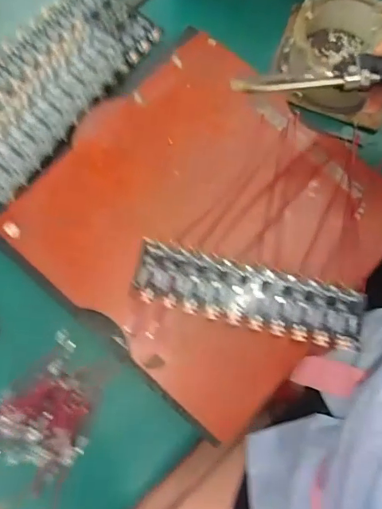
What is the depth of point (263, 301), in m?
0.33
